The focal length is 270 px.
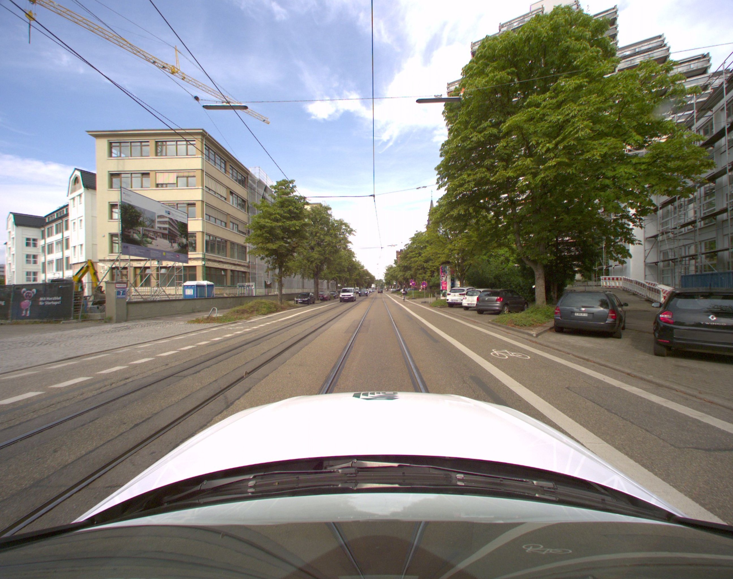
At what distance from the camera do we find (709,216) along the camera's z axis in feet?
50.7

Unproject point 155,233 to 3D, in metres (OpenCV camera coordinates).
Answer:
(-12.96, -3.22, 16.43)

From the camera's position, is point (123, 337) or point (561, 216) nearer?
point (123, 337)

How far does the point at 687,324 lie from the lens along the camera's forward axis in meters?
5.71

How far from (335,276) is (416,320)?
42.8 metres

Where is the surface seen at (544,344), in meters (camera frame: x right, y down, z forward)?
(4.77, 1.54, 7.56)

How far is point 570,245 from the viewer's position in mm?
16866

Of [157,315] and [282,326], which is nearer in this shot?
[282,326]

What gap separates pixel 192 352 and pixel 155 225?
13.8 m

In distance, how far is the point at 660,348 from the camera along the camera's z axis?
6.07 metres

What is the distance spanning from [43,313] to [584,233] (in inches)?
1141

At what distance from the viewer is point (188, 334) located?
35.3ft

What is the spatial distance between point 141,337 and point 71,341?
6.06 feet

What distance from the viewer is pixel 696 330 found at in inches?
220

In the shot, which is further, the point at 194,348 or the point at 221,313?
the point at 221,313

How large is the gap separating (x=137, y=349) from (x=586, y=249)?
21.7 m

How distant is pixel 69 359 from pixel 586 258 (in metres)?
23.2

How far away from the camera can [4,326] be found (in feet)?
42.4

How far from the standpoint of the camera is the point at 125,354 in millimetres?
6967

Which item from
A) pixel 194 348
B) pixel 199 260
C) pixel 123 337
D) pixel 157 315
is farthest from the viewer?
pixel 199 260

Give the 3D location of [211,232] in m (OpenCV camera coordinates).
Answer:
(-20.93, -7.12, 35.74)

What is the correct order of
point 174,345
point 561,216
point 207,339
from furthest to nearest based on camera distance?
point 561,216
point 207,339
point 174,345

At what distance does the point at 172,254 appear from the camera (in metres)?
17.8
